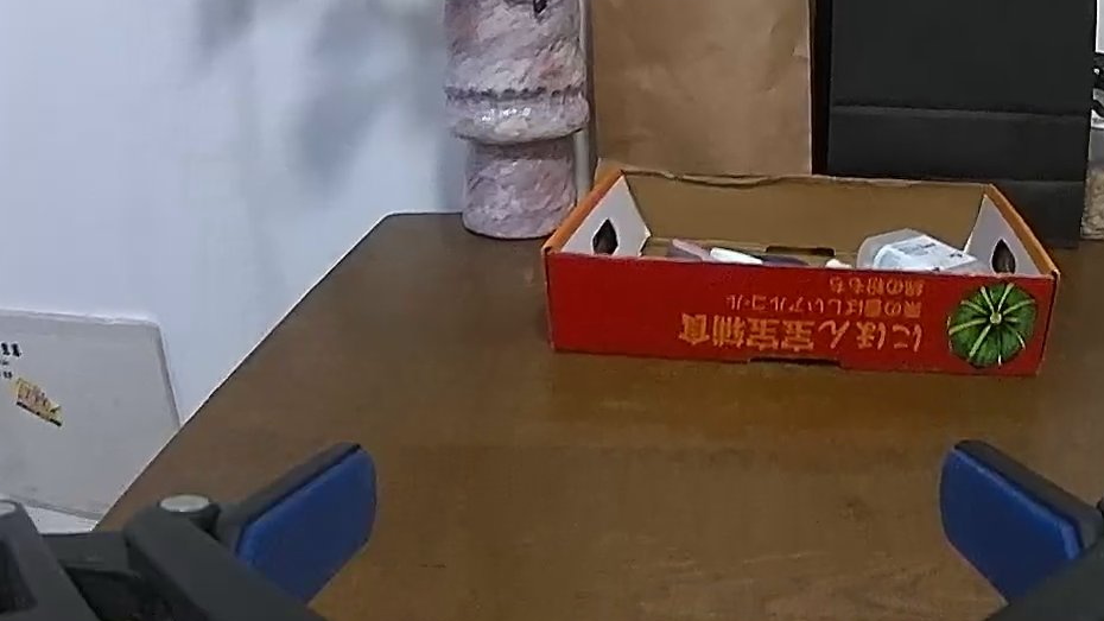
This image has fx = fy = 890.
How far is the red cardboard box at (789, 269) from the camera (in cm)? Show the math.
True size ≈ 31.9 cm
Endpoints: (543, 257), (1057, 284)
Size in the image = √((1057 − 543)² + (284 − 257)²) = 515 px
Depth = focal length × true size ÷ size in the image = 890 × 31.9 ÷ 515 = 55.1 cm
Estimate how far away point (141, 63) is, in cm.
86.4
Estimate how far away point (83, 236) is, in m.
0.928
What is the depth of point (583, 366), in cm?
54.9
